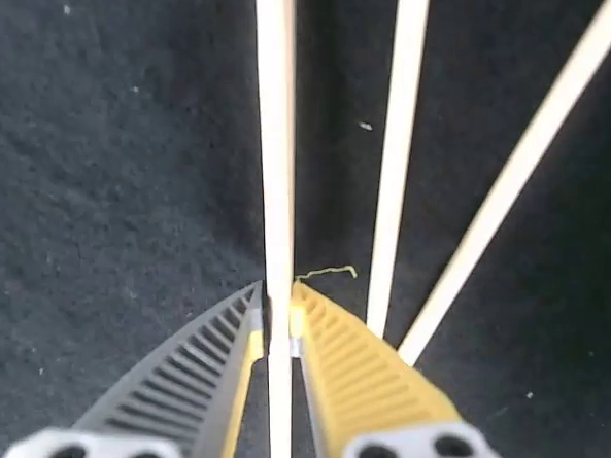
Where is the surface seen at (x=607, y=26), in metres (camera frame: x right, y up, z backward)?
(0.065, 0.044, -0.102)

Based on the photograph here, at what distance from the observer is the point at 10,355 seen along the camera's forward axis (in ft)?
0.47

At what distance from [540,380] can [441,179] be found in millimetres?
81

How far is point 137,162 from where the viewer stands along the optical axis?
0.12 metres

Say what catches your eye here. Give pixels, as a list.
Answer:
- short yellowish thread (327, 270)

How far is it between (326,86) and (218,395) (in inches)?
2.76

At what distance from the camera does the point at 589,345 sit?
147 mm

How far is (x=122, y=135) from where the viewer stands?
0.11m

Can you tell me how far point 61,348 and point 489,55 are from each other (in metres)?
0.14

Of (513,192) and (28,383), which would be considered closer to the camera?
(513,192)

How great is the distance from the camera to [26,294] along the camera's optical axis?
0.13 meters

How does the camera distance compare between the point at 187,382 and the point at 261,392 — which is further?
the point at 261,392

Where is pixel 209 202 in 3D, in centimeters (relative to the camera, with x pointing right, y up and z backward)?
(-2.5, 0.7, -12.1)

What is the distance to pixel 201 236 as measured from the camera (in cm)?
12.6

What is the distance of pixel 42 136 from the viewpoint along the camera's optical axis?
11.1 cm

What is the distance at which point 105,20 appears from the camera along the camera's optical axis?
0.10 meters

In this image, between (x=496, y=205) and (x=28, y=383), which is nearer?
(x=496, y=205)

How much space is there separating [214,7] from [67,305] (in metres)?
0.09
